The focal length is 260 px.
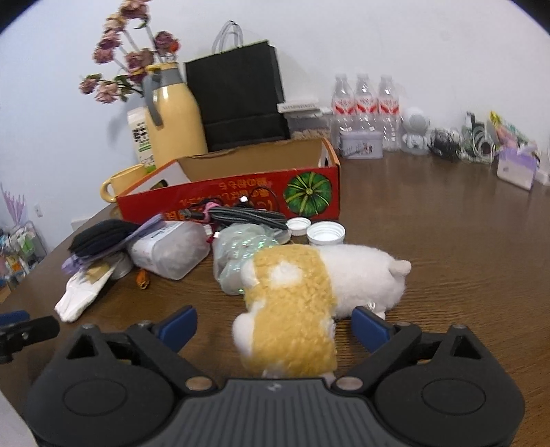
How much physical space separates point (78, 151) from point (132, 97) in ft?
1.374

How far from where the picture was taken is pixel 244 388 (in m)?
0.055

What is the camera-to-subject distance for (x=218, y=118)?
0.613 m

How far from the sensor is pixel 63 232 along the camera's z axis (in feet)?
3.712

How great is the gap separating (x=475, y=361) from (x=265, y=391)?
6.2 cm

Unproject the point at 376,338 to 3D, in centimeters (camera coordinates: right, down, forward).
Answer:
(4.5, 4.0, 10.2)

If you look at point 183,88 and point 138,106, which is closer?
point 183,88

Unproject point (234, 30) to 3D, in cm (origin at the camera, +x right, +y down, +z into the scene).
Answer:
(-12.1, -64.2, 54.2)

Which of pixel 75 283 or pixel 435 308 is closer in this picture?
pixel 435 308

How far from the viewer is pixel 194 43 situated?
573mm

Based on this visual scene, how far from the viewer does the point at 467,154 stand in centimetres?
53.3

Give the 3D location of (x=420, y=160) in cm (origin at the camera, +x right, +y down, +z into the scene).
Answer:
(36.1, -21.7, 53.5)

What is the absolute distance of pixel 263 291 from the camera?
15.2 centimetres

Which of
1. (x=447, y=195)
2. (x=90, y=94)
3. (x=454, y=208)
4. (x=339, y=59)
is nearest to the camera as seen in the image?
(x=454, y=208)

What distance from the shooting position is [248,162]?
51.5 cm

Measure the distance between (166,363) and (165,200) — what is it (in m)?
0.310

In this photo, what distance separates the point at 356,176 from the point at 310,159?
0.324 ft

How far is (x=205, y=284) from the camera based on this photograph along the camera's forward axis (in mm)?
243

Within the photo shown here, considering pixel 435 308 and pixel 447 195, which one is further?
pixel 447 195

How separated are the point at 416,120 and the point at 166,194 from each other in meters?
0.636

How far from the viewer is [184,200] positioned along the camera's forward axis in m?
0.326

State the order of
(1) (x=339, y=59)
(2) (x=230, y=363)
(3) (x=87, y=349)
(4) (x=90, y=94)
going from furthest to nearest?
(4) (x=90, y=94), (1) (x=339, y=59), (2) (x=230, y=363), (3) (x=87, y=349)

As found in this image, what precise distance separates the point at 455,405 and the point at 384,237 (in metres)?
0.250
